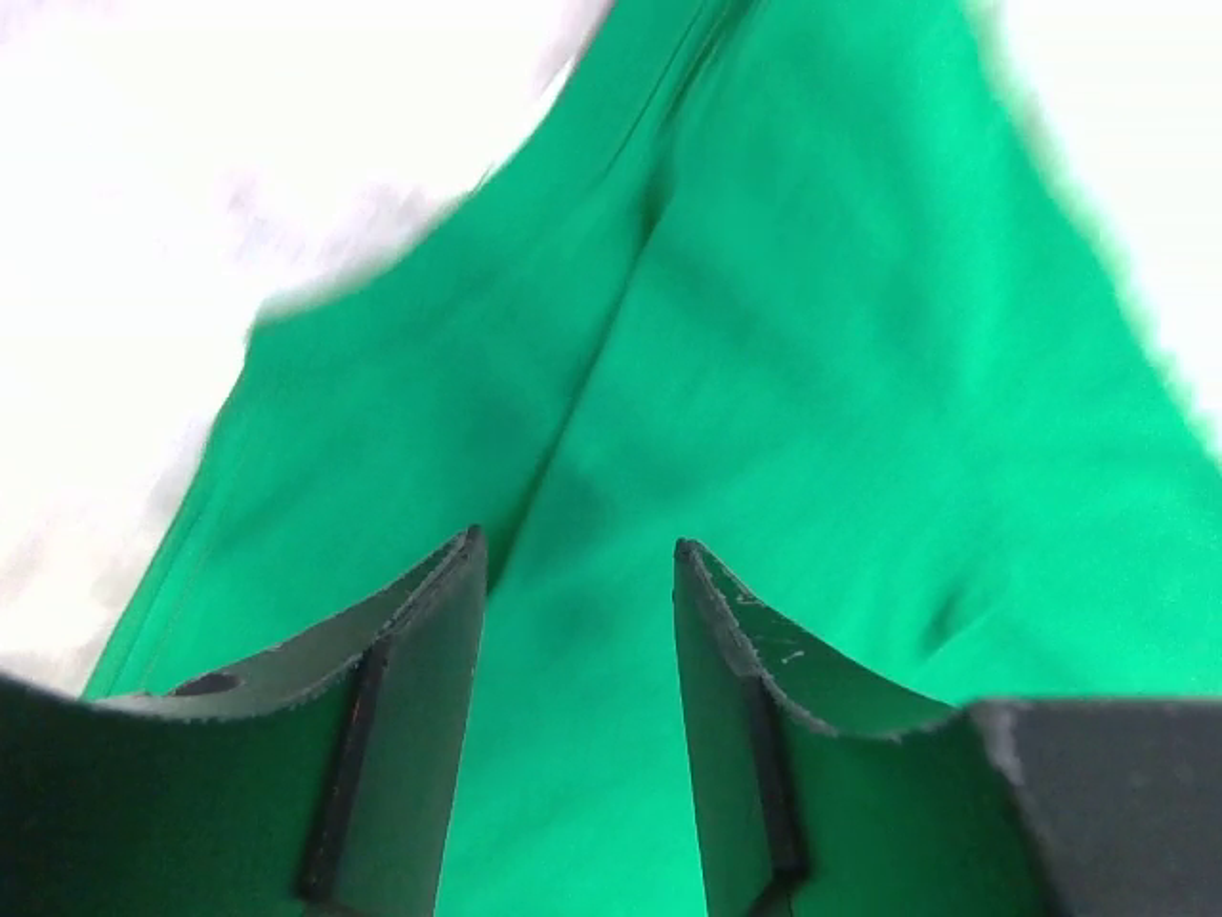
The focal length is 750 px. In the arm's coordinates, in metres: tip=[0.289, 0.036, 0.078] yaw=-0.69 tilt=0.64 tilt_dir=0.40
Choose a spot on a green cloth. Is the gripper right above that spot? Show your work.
Green cloth: at (774, 306)
Where the gripper would land: (511, 454)
Offset right in the image ≈ 0.078 m
Offset up in the image ≈ 0.039 m
Image right, in the arm's axes = (cos(yaw), sin(yaw)) = (cos(-0.69), sin(-0.69)) = (0.771, -0.637)
Image up, in the arm's axes = (-sin(yaw), cos(yaw)) = (0.637, 0.771)
Move = offset right · image right + offset up · image up = 0.078 · (0.771, -0.637) + 0.039 · (0.637, 0.771) = (0.085, -0.020) m
Target = tip + move = (0.289, 0.036) + (0.085, -0.020) = (0.374, 0.016) m
Length of the move = √(0.085² + (-0.020)²) = 0.087 m
Lined up (within 0.02 m)? 0.087 ≥ 0.02, so no
